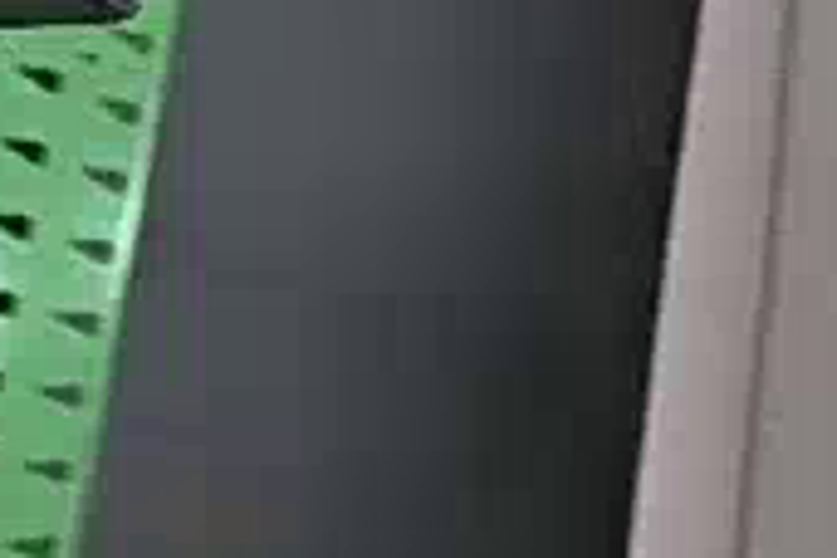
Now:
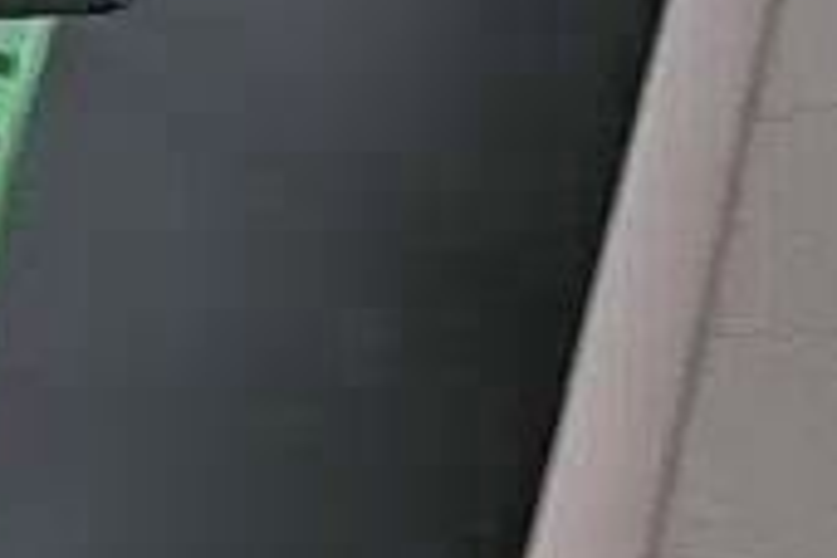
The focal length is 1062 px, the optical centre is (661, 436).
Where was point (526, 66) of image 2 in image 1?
[568, 178]
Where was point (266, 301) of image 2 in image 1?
[349, 433]
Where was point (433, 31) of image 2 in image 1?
[480, 157]
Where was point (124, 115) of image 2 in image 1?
[205, 272]
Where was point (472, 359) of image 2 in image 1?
[546, 467]
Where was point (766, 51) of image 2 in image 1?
[788, 135]
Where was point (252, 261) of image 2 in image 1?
[332, 397]
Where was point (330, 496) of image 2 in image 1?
out of view
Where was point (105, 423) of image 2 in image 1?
out of view
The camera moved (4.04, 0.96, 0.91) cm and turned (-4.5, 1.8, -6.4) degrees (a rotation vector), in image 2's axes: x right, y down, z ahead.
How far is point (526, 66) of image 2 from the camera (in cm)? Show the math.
Same point in image 1: (568, 178)
Lens distortion: small
Corrected for the turn = (568, 178) rotated by (4.5, -1.8, 6.4) degrees = (567, 76)
Disparity in x = 567 - 526 = 41 px
Pixels from centre = 567 - 661 = -94 px
Depth = (focal length * move right - pixels from centre * move ahead) / disparity = (1062 * 4.04 - (-94) * 0.91) / 41 = (4290.48 - (-85.54)) / 41 = 4376.02 / 41 = 106.7 cm
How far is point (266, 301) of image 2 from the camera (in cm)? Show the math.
Same point in image 1: (349, 433)
Lens distortion: small
Corrected for the turn = (349, 433) rotated by (4.5, -1.8, 6.4) degrees = (318, 312)
Disparity in x = 318 - 266 = 52 px
Pixels from centre = 318 - 661 = -343 px
Depth = (focal length * move right - pixels from centre * move ahead) / disparity = (1062 * 4.04 - (-343) * 0.91) / 52 = (4290.48 - (-312.13)) / 52 = 4602.61 / 52 = 88.5 cm
